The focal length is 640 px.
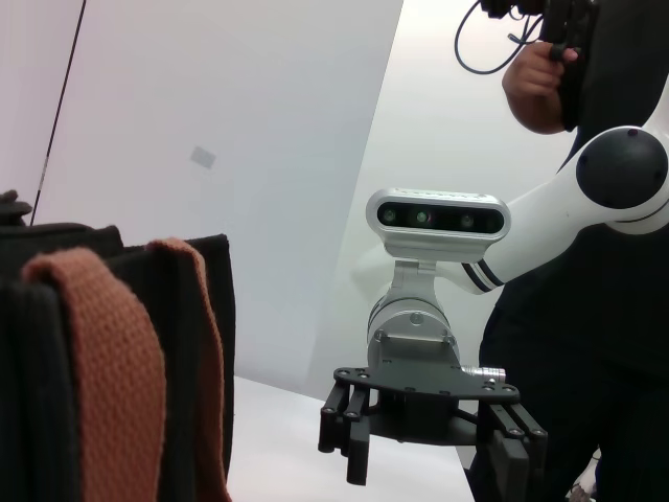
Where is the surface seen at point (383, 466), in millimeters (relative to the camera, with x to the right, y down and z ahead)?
(58, 222, 665)

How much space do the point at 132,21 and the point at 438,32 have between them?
1078 mm

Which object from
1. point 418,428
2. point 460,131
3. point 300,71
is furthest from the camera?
point 460,131

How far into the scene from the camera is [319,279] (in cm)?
84.2

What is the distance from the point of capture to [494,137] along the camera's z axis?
1.733m

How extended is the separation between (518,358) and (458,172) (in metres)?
0.852

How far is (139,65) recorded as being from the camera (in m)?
0.848

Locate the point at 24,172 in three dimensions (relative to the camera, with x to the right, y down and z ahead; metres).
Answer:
(-0.389, -0.105, 0.826)

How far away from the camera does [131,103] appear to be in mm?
852

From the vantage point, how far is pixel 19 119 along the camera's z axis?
2.561ft

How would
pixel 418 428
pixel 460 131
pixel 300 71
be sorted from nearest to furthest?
1. pixel 418 428
2. pixel 300 71
3. pixel 460 131

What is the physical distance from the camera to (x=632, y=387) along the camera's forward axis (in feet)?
3.011

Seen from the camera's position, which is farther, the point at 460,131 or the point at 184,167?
the point at 460,131

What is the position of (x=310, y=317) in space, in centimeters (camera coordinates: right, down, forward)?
(-2.2, 8.4, 84.1)

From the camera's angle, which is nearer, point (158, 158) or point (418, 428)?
point (418, 428)

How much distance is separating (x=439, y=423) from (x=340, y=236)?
1.791 ft

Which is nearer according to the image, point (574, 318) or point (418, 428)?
point (418, 428)

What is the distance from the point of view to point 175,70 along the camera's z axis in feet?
2.772

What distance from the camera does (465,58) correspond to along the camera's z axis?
170.4 centimetres

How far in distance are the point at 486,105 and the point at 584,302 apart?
94.6 cm

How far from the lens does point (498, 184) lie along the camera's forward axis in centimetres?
174.2

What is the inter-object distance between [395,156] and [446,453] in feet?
3.629

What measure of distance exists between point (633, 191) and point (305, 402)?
45.3 centimetres
